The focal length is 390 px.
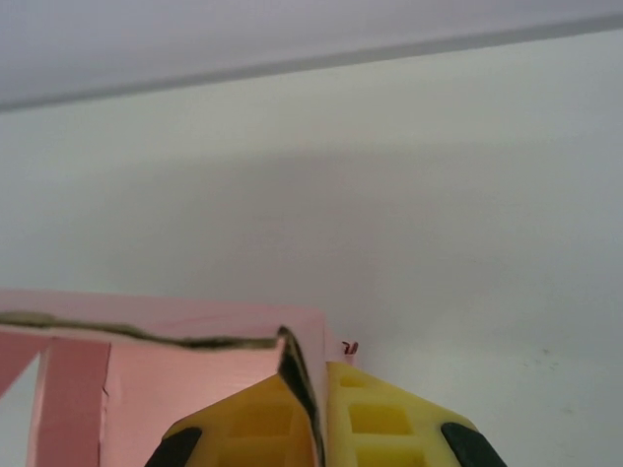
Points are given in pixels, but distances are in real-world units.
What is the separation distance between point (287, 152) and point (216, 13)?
0.156 m

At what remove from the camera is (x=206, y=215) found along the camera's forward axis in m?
0.311

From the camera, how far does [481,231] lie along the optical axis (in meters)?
0.251

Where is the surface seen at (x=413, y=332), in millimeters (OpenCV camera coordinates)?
(61, 59, 230)

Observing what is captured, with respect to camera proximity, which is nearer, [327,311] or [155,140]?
[327,311]

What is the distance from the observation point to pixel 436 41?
350mm

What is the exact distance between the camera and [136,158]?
0.364 metres

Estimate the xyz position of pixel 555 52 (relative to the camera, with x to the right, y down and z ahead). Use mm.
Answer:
(199, -147, 310)

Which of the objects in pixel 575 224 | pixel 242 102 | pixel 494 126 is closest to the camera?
pixel 575 224

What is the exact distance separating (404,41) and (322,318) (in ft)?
0.884

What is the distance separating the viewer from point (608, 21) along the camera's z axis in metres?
0.311

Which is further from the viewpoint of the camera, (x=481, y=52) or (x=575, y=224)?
(x=481, y=52)

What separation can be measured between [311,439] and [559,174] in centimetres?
26.9

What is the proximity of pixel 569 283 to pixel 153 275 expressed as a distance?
0.281m

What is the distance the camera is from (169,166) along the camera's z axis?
13.71 inches

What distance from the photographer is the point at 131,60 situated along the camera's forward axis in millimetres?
412

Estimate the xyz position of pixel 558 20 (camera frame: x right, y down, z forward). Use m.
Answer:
(0.207, -0.179, 0.318)

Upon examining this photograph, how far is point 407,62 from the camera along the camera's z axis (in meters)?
0.343

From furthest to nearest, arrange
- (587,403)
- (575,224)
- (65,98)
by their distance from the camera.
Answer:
(65,98) > (575,224) > (587,403)

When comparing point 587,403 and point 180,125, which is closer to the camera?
point 587,403

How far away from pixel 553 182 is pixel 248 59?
11.95 inches

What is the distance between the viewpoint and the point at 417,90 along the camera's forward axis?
0.324 m

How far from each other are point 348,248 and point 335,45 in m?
0.217
